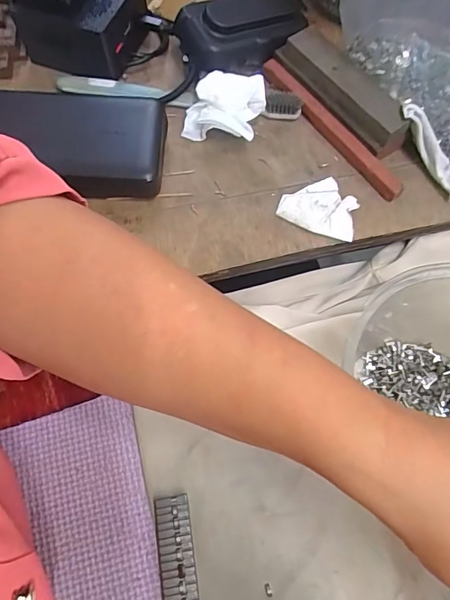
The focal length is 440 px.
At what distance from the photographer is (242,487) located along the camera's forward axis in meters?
0.266

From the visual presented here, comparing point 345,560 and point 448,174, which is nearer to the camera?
point 345,560

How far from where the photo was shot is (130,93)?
12.69 inches

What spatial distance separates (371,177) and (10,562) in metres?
0.306

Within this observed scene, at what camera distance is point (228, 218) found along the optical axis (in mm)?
309

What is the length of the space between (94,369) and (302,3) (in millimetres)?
377

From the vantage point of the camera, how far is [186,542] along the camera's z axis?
249 millimetres

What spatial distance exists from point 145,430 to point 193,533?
6.6 centimetres

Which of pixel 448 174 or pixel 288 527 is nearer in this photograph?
pixel 288 527

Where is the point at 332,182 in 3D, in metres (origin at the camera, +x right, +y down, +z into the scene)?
(0.076, -0.083, 0.314)

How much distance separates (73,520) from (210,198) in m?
0.223

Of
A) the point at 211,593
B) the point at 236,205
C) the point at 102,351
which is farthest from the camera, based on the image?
the point at 236,205

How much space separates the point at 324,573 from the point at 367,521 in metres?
0.038

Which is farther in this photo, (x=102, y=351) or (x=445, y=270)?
(x=445, y=270)

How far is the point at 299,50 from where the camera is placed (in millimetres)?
330

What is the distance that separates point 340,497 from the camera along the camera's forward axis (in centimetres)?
26.5

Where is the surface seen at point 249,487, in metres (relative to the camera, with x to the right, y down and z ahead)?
(0.014, 0.112, 0.266)

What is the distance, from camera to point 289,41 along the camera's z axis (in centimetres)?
33.4

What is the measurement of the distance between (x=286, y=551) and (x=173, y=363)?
16.4 cm

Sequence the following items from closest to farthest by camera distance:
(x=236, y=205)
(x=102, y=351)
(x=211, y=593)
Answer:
(x=102, y=351), (x=211, y=593), (x=236, y=205)

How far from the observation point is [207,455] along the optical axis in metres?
0.273

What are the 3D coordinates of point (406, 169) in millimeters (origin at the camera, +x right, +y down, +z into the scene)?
(135, -97, 330)

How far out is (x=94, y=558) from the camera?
254 mm
